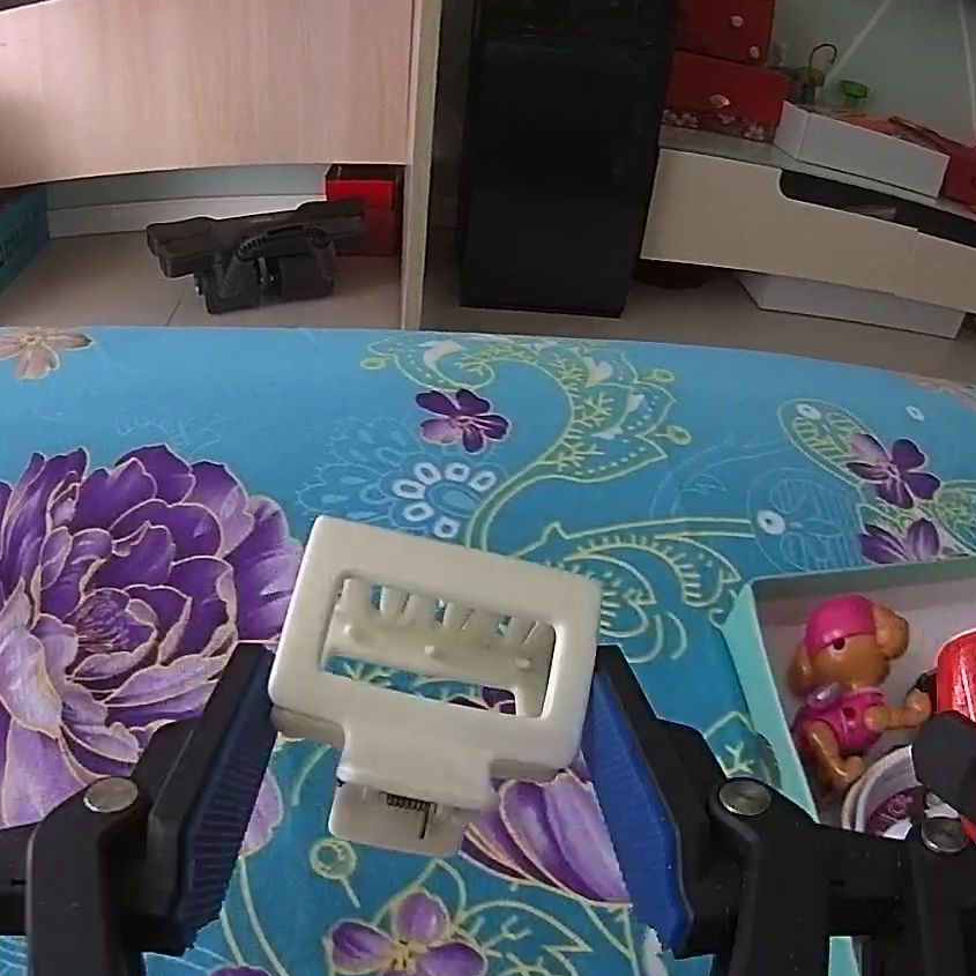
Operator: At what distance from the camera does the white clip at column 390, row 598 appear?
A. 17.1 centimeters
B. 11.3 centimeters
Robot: B
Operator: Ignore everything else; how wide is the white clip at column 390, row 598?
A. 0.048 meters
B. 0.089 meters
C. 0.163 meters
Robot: A
